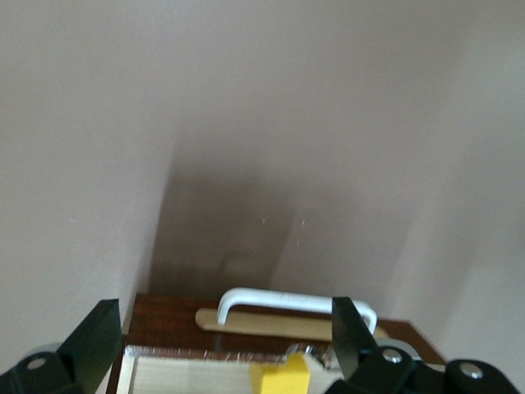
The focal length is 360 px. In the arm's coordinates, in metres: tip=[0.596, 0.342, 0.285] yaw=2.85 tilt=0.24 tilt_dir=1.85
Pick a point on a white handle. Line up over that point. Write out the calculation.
White handle: at (240, 296)
Where the gripper would land: (206, 149)
Error right in the picture ≈ 0.023 m
Error up in the picture ≈ -0.106 m
Picture right, in the arm's axes = (cos(yaw), sin(yaw)) = (cos(2.85), sin(2.85)) = (-0.958, 0.287)
Picture up, in the arm's axes = (-sin(yaw), cos(yaw)) = (-0.287, -0.958)
Move = error right · picture right + error up · picture up = 0.023 · (-0.958, 0.287) + (-0.106) · (-0.287, -0.958) = (0.008, 0.108) m
New position = tip + move = (0.596, 0.342) + (0.008, 0.108) = (0.604, 0.450) m
Length of the move = √(0.008² + 0.108²) = 0.108 m
Lined up before moving (within 0.02 m)? 0.108 ≥ 0.02, so no
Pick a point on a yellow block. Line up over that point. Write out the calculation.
Yellow block: at (289, 377)
Where the gripper would land: (206, 149)
Error right in the picture ≈ 0.066 m
Error up in the picture ≈ -0.185 m
Picture right, in the arm's axes = (cos(yaw), sin(yaw)) = (cos(2.85), sin(2.85)) = (-0.958, 0.287)
Picture up, in the arm's axes = (-sin(yaw), cos(yaw)) = (-0.287, -0.958)
Move = error right · picture right + error up · picture up = 0.066 · (-0.958, 0.287) + (-0.185) · (-0.287, -0.958) = (-0.010, 0.196) m
New position = tip + move = (0.596, 0.342) + (-0.010, 0.196) = (0.586, 0.538) m
Length of the move = √((-0.010)² + 0.196²) = 0.196 m
Lined up before moving (within 0.02 m)? 0.196 ≥ 0.02, so no
